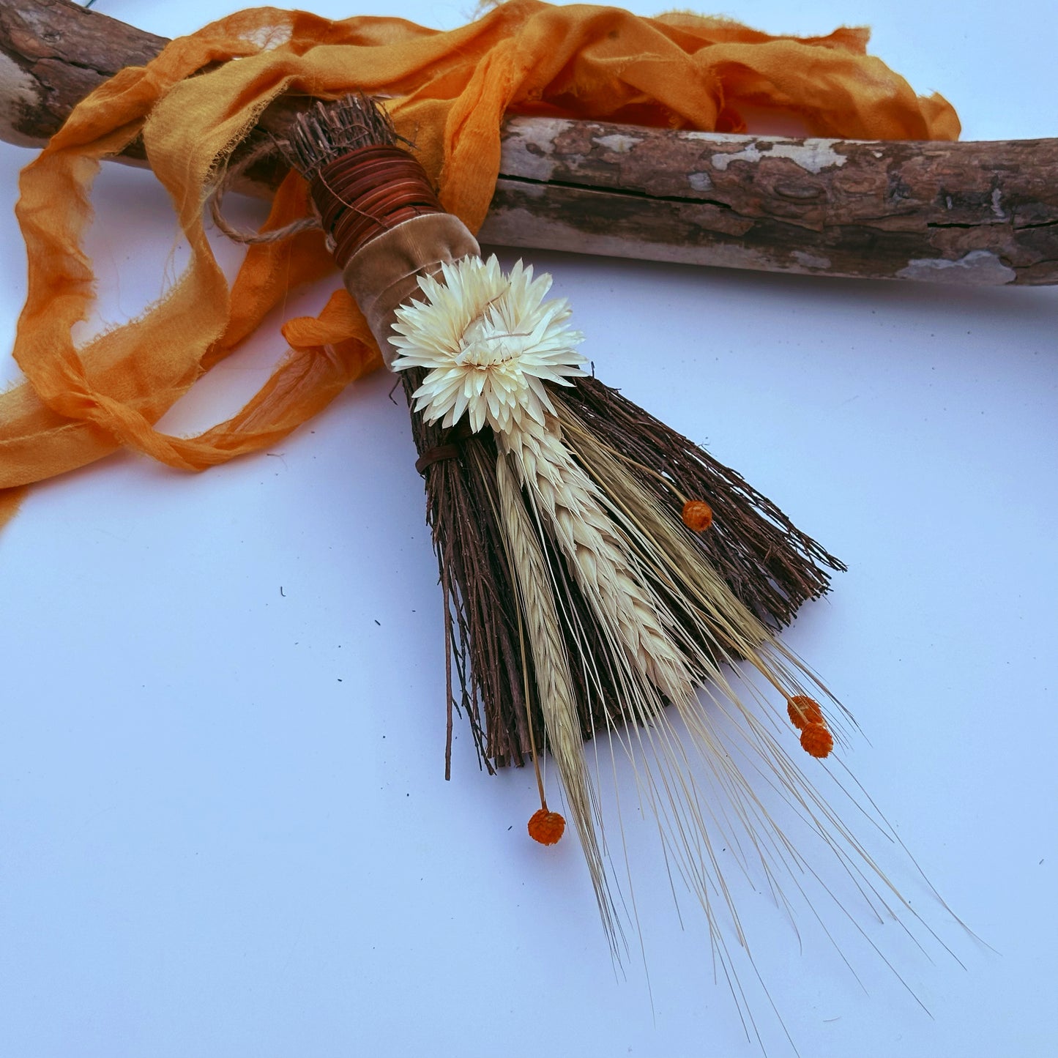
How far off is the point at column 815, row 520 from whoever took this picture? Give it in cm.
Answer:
Somewhere near 39cm.
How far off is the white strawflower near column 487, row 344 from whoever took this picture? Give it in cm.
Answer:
Somewhere near 36cm.
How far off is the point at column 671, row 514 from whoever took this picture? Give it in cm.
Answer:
Somewhere near 37cm.
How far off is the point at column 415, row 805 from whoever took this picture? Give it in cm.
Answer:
Somewhere near 36cm.
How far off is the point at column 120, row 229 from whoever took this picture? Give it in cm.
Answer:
Somewhere near 46cm.
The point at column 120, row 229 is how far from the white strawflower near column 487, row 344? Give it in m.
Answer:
0.15m
